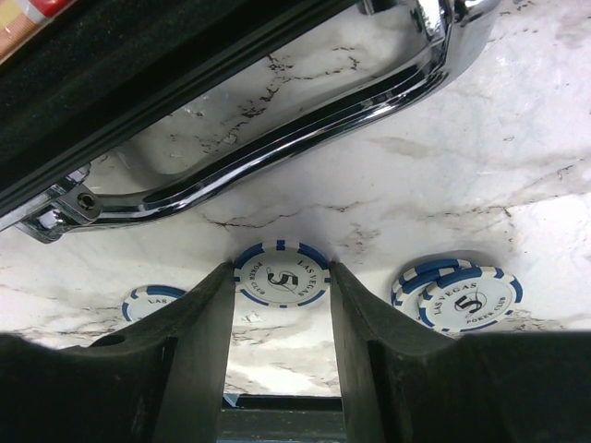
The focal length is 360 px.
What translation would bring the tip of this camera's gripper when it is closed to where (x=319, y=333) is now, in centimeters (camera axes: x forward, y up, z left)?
(3.5, -3.6, -1.7)

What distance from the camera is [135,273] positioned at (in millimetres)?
153

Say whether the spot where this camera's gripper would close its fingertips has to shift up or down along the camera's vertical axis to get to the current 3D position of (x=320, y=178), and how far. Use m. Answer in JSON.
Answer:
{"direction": "up", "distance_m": 0.035}

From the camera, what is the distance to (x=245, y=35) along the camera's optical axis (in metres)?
0.058

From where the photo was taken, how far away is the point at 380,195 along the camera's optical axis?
0.125 meters

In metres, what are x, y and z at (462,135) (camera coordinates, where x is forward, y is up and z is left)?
(0.110, 0.027, -0.050)

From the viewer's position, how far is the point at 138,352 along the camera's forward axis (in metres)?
0.064

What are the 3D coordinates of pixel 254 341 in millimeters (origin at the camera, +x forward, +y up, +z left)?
(190, -62, 23)

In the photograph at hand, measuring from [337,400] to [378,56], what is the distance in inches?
8.83

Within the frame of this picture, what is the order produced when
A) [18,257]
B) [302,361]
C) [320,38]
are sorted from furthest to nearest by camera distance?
[302,361] > [18,257] > [320,38]

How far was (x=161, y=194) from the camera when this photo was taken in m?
0.116

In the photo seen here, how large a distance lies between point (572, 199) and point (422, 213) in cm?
5.2

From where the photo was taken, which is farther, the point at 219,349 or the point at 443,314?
the point at 443,314

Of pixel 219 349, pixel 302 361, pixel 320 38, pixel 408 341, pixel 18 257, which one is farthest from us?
pixel 302 361

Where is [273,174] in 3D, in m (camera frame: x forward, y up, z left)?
(0.120, 0.016, 0.008)

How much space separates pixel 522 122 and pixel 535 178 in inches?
0.93

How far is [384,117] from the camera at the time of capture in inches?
3.84

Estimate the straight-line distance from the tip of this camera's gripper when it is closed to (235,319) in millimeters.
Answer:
45

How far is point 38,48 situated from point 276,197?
2.96 inches

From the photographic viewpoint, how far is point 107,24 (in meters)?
0.064

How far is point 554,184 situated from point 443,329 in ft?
0.242

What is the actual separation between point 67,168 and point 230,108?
46mm

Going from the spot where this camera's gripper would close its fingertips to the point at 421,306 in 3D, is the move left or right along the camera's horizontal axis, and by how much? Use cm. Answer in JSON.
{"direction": "right", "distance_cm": 5.6}

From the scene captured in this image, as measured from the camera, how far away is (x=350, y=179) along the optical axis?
12.1 centimetres

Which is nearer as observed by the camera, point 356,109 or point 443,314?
point 356,109

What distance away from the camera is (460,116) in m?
0.106
